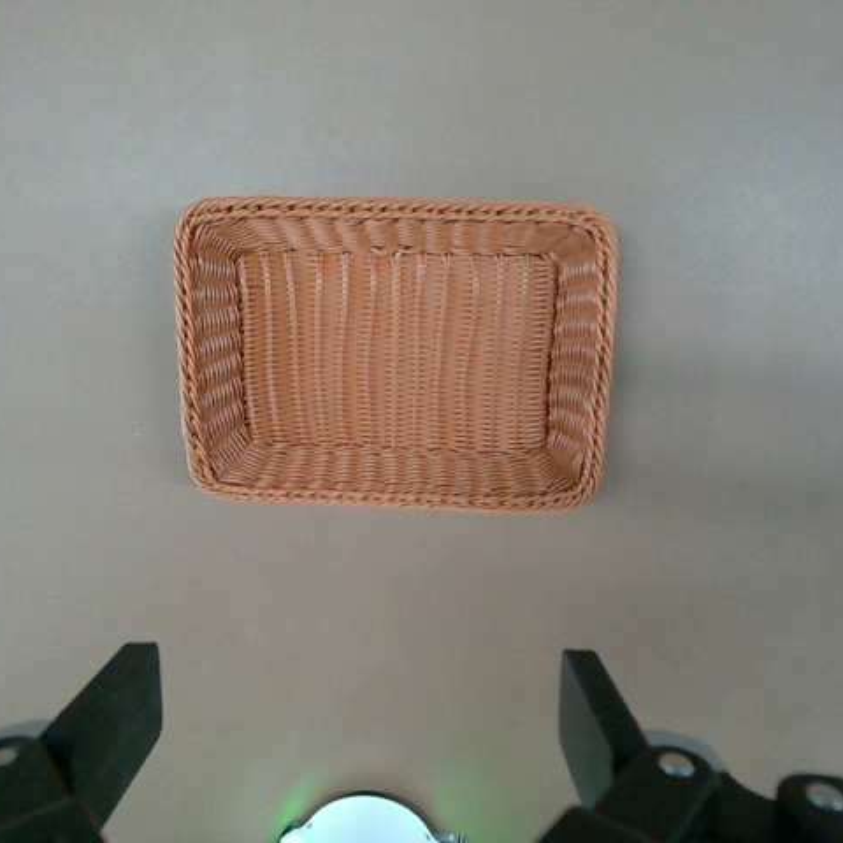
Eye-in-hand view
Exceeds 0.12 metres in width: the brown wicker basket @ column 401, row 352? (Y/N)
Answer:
Y
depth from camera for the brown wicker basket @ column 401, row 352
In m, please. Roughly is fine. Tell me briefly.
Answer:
Around 0.60 metres.
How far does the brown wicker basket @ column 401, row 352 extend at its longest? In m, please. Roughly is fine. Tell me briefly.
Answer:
Approximately 0.34 metres.
